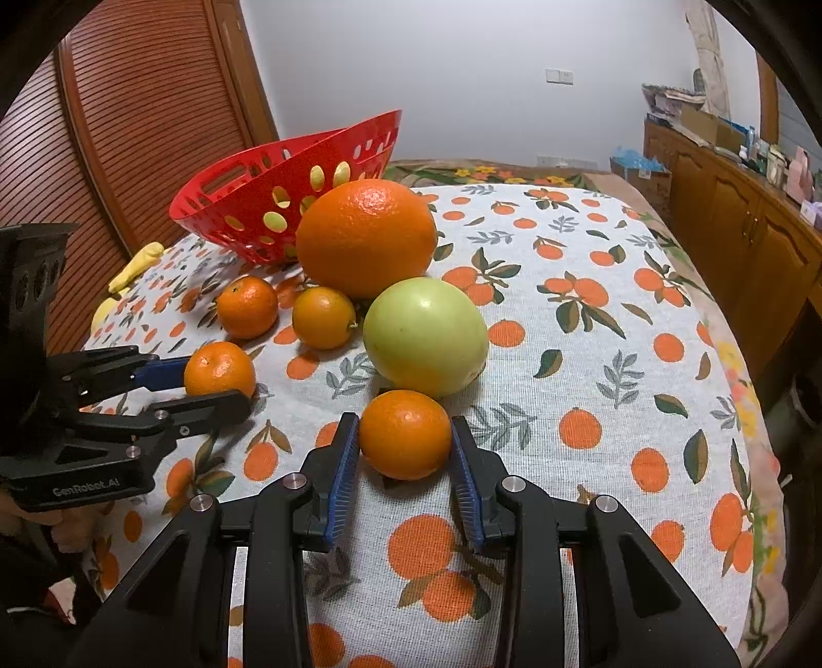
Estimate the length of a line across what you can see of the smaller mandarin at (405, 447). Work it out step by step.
Physical size ≈ 3.4 cm
Endpoints: (405, 389), (405, 481)
Apparent size = 481 − 389 = 92 px
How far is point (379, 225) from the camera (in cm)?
15.3
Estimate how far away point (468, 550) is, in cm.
9.5
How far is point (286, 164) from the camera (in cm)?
16.1
